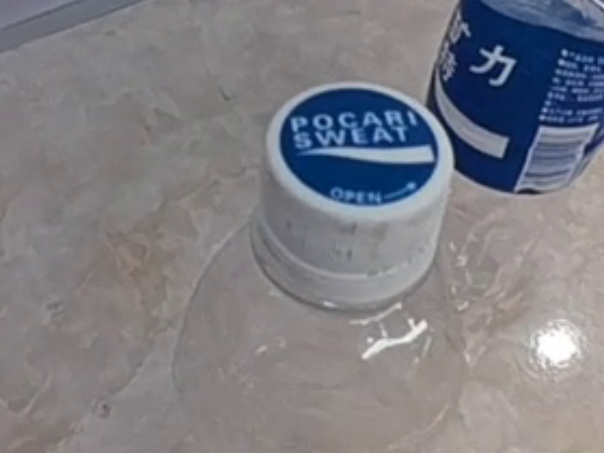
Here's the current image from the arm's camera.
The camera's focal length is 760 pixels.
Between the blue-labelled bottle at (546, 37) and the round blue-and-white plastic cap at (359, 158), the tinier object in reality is the round blue-and-white plastic cap.
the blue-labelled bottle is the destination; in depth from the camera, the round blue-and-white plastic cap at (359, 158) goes farther
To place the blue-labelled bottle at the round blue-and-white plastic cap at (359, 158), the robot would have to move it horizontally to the left in the image.
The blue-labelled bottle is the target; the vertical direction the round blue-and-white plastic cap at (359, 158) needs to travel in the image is up.
